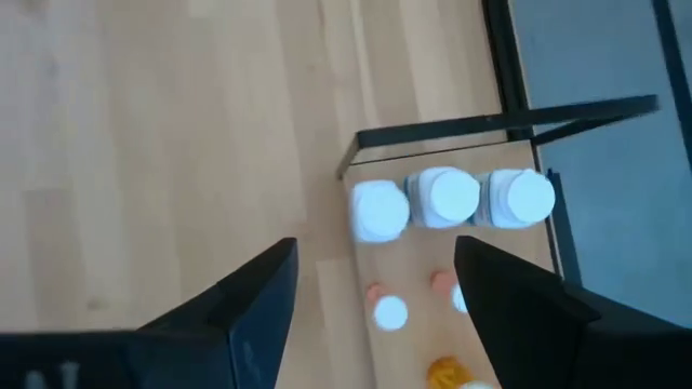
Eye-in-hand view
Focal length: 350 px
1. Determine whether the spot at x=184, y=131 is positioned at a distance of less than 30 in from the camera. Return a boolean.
True
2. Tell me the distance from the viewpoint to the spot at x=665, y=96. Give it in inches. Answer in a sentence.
That's 53.4 in.
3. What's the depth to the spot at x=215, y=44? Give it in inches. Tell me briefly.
Maybe 15.1 in.
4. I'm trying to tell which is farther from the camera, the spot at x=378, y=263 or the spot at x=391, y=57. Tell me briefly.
The spot at x=391, y=57, I'd say.
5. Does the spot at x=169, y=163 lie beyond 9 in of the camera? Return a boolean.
True
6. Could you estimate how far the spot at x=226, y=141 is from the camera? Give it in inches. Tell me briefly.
14.9 in or so.
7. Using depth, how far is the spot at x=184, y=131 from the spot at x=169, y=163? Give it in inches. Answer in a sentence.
That's roughly 1.5 in.
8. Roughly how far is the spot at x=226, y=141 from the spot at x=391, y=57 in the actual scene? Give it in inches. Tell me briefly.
Estimated: 8.2 in.
